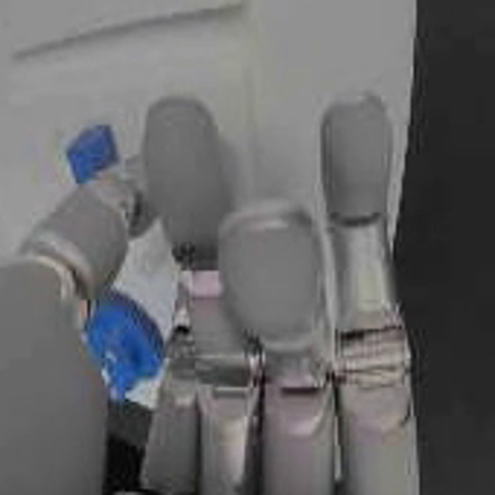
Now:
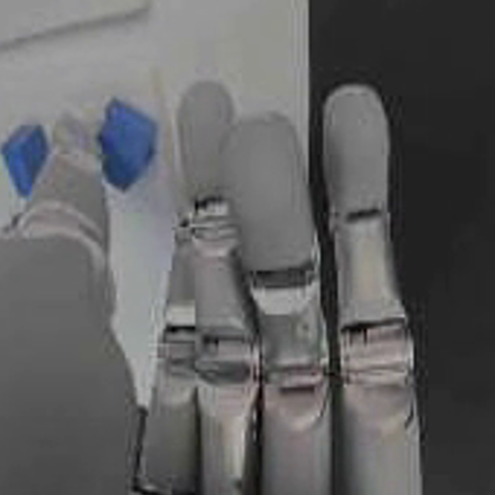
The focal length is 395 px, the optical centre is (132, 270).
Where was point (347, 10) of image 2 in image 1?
[453, 19]
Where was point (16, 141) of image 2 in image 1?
[81, 142]
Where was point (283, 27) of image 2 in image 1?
[389, 33]
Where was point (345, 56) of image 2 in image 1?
[447, 66]
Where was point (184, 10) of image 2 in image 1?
[284, 8]
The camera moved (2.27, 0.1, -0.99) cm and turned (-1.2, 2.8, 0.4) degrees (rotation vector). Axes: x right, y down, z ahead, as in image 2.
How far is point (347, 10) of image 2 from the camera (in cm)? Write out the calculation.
Same point in image 1: (453, 19)
Lens distortion: too large to triangulate
Depth by eye ≈ 8.9 cm
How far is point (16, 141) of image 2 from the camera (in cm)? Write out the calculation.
Same point in image 1: (81, 142)
Lens distortion: too large to triangulate
Depth by eye ≈ 15.5 cm
